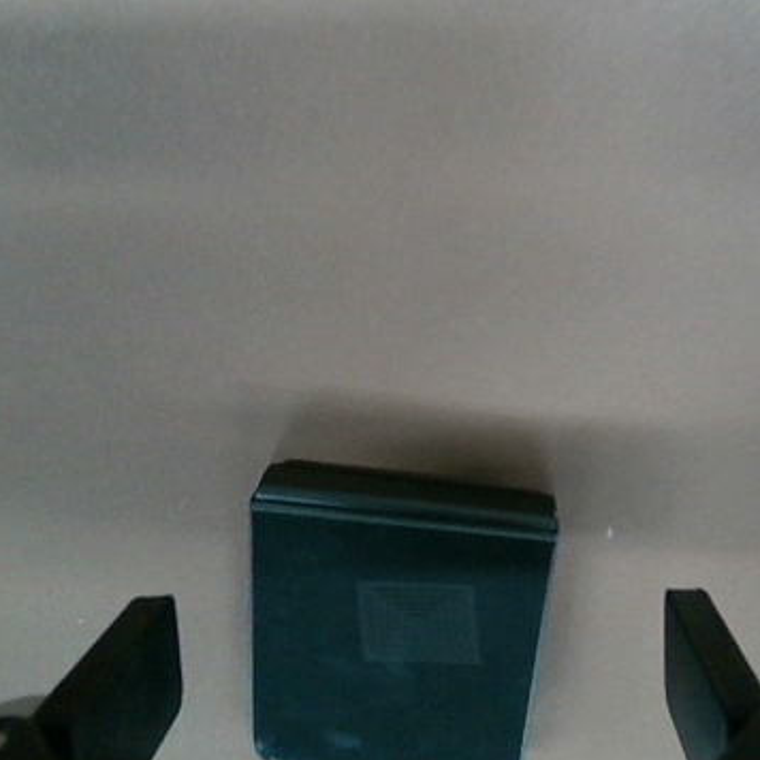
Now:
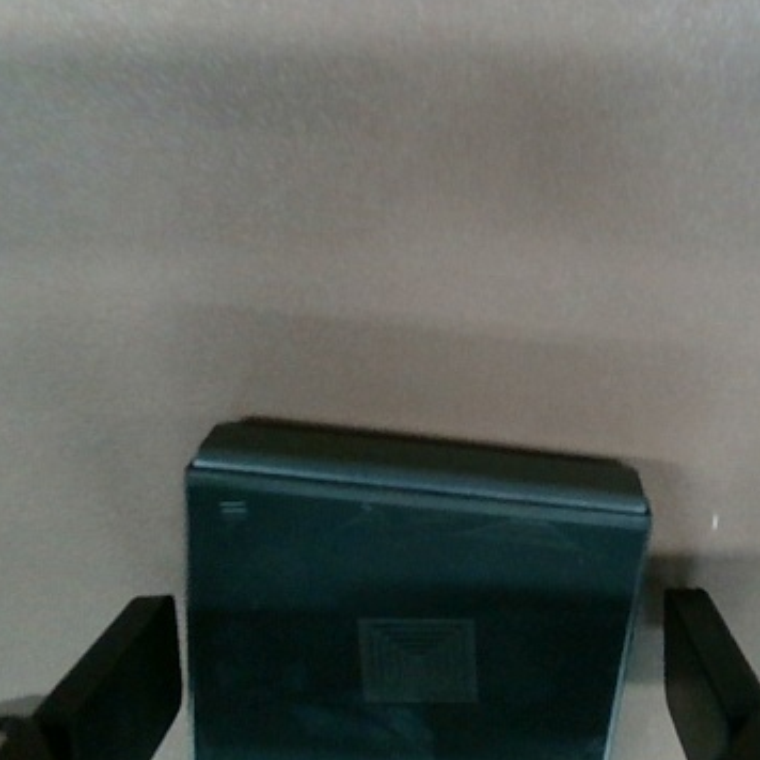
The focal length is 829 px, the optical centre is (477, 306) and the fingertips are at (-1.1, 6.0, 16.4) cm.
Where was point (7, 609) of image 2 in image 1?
[116, 588]
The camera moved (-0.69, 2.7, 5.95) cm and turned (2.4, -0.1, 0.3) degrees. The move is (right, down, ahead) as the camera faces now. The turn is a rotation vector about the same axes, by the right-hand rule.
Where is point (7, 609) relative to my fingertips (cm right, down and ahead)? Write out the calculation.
Same point in image 1: (116, 588)
Lens distortion: small
Without the rotation = (116, 588) rotated by (-2.4, 0.1, -0.3) degrees = (114, 629)
Parallax in x = 114 - 7 = 107 px
Pixels from centre = 114 - 477 = -363 px
Depth = (focal length * move right - pixels from centre * move ahead) / parallax = (829 * (-0.69) - (-363) * 5.95) / 107 = (-572.01 - (-2159.85)) / 107 = 1587.84 / 107 = 14.8 cm
Right of the camera = (x - centre x) * depth / focal length = (7 - 477) * 14.8 / 829 = -8.4 cm
Down from the camera = (y - centre y) * depth / focal length = (609 - 306) * 14.8 / 829 = 5.4 cm
From the fingertips = (right, down, depth) - fingertips = (-8.4, 5.4, 14.8) - (-1.1, 6.0, 16.4) = (-7.3, -0.6, -1.6) cm
Between the fingers? no
